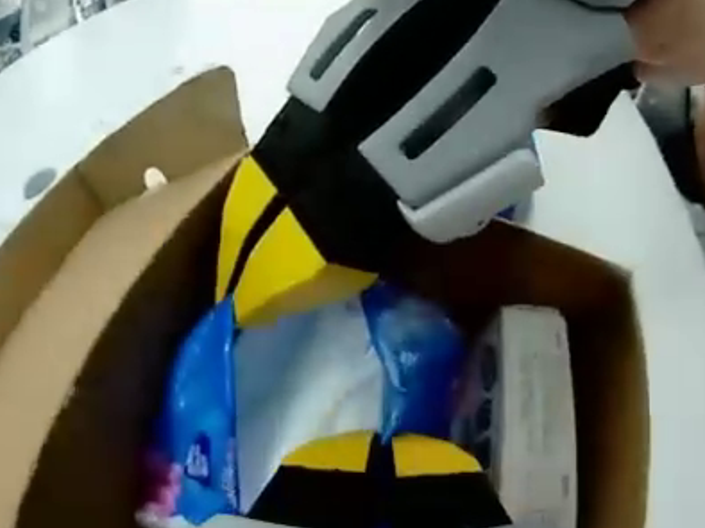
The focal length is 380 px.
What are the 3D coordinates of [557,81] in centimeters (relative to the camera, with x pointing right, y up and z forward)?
(4.0, 3.6, 6.1)

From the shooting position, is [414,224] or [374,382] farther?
[374,382]

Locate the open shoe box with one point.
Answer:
(24, 323)

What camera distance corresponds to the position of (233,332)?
0.111 m

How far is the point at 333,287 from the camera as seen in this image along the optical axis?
9.6cm

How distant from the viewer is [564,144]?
12.96 inches

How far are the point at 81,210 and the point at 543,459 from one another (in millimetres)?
274

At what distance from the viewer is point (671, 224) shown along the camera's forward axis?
0.896 ft

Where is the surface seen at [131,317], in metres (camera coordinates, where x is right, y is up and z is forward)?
(-0.065, -0.016, 0.097)

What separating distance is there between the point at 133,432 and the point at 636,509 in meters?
0.154

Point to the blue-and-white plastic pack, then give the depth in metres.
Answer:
(301, 403), 0.111 metres

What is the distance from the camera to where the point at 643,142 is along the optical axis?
0.373 metres

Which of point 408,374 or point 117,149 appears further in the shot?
point 117,149

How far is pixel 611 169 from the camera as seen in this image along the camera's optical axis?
314 millimetres

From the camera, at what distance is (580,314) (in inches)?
5.09

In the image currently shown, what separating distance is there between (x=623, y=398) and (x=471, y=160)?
0.312 ft

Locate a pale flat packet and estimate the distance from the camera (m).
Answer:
(534, 412), 0.104 m

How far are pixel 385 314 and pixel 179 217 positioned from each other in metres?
0.076

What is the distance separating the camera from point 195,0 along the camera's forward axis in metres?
0.600

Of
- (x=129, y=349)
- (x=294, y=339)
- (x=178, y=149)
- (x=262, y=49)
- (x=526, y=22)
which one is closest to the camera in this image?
(x=526, y=22)
